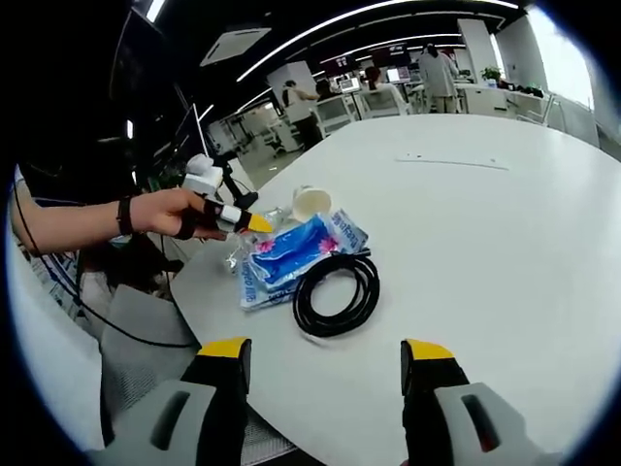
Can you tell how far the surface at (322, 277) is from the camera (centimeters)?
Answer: Roughly 27.5 centimeters.
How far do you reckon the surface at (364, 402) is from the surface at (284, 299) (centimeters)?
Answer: roughly 17.3 centimeters
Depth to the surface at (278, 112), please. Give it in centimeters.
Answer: 426.6 centimeters from the camera.
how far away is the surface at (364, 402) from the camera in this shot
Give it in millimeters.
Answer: Close to 148 millimeters.
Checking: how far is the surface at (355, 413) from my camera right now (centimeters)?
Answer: It's roughly 14.2 centimeters from the lens.
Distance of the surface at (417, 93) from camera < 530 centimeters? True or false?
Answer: true
